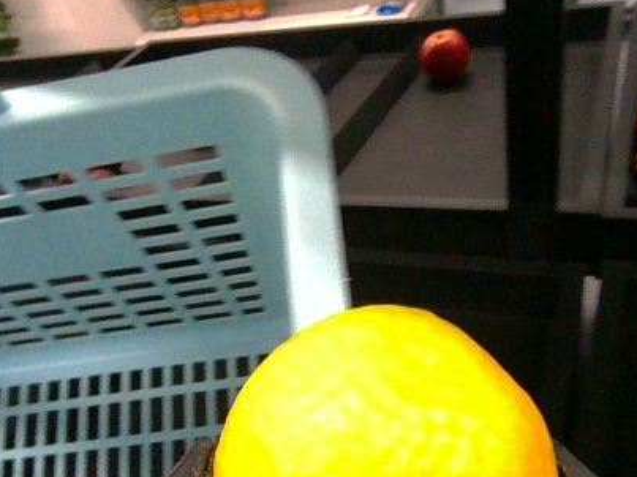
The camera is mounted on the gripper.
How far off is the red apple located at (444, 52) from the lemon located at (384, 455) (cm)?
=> ~132.5cm.
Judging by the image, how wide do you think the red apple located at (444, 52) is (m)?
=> ~0.104m.
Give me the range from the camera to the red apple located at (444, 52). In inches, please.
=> ~49.3in.
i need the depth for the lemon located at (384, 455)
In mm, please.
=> ~72mm.
